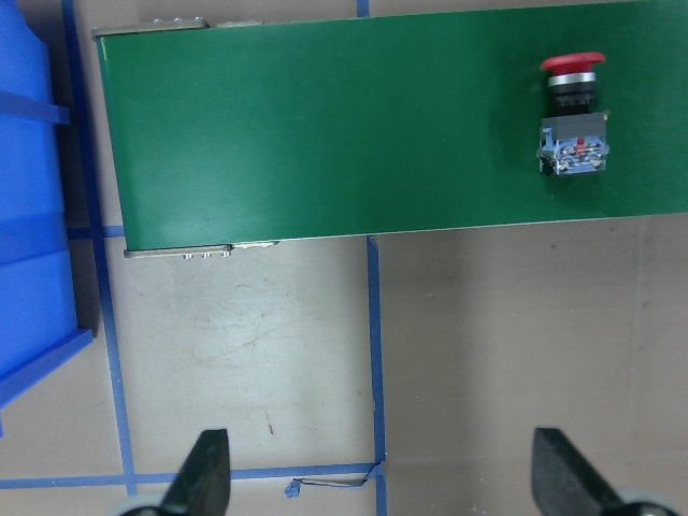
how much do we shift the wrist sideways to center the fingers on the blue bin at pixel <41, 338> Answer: 24.8 cm to the left, approximately.
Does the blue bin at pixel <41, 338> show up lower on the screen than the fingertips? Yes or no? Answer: No.
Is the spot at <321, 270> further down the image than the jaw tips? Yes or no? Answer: No.
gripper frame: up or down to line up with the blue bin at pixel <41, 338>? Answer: Shift down.
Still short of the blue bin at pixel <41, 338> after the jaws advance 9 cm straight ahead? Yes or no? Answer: Yes
